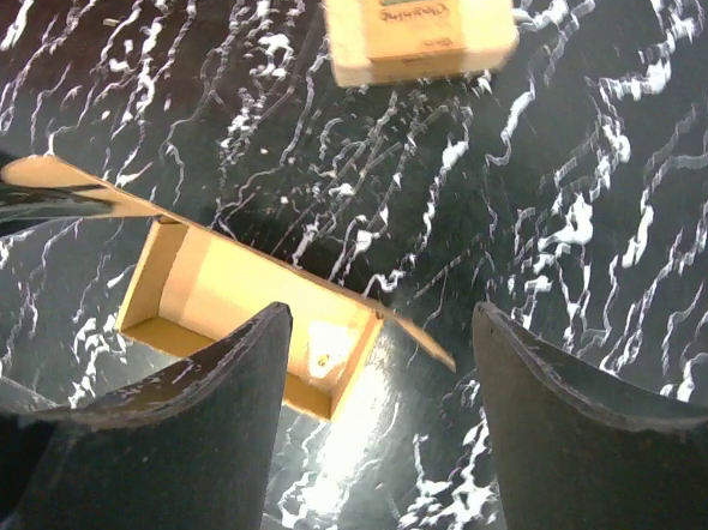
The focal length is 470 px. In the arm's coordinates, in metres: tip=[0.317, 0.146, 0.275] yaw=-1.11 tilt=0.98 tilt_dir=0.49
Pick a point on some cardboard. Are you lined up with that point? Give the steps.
Cardboard: pixel (198, 283)
Going straight down, the gripper lands at: (405, 310)
Offset right in the picture ~ -0.174 m
Offset up in the picture ~ 0.024 m
Picture right, in the arm's axes = (cos(yaw), sin(yaw)) = (cos(-1.11), sin(-1.11)) = (0.445, -0.896)
Picture up, in the arm's axes = (-sin(yaw), cos(yaw)) = (0.896, 0.445)
Move = offset right * picture right + offset up * picture up = -0.174 * (0.445, -0.896) + 0.024 * (0.896, 0.445) = (-0.056, 0.167) m
New position = tip + move = (0.317, 0.146) + (-0.056, 0.167) = (0.261, 0.313) m
Length of the move = sqrt((-0.056)**2 + 0.167**2) = 0.176 m
Lined up (within 0.02 m)? 0.176 >= 0.02, so no
